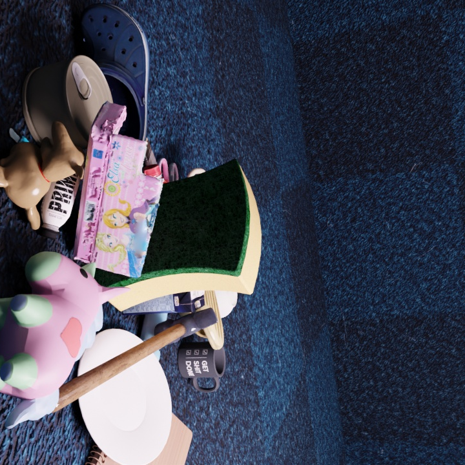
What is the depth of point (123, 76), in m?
0.889
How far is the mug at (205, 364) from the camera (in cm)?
120.1
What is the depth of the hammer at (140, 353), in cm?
87.5
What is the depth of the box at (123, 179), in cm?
81.5
